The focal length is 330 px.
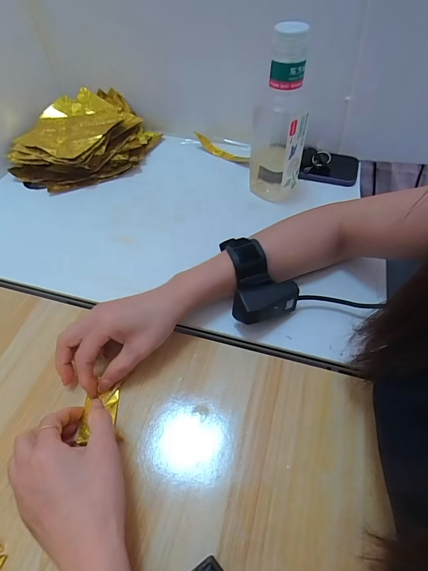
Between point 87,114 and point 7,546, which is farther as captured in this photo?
point 87,114

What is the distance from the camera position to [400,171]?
0.786m

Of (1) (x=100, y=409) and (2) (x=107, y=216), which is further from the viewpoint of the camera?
(2) (x=107, y=216)

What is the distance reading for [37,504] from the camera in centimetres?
22.4

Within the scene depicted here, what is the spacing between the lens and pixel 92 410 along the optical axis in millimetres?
273

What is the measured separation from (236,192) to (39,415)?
0.388 meters

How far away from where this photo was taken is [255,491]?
272 millimetres

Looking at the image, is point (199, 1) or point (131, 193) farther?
point (131, 193)

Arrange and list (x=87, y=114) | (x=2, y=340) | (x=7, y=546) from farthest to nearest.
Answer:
1. (x=87, y=114)
2. (x=2, y=340)
3. (x=7, y=546)

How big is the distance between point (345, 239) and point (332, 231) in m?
0.018

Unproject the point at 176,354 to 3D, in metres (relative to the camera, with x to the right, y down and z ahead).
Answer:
(-0.040, 0.072, 0.347)

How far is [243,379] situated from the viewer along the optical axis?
0.332 metres

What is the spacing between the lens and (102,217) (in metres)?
0.478

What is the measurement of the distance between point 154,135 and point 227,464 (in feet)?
1.799

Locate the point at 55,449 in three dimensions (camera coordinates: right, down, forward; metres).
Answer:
(-0.115, 0.119, 0.241)

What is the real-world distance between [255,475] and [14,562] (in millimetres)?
194

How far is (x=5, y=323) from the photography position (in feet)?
1.263

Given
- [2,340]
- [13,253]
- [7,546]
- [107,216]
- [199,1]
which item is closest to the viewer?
[7,546]

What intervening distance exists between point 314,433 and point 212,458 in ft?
0.306

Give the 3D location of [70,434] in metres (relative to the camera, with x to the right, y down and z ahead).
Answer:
(-0.128, 0.133, 0.296)

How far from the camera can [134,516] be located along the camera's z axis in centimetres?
26.6

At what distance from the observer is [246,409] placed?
1.028ft

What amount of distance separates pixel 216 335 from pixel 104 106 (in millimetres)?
490
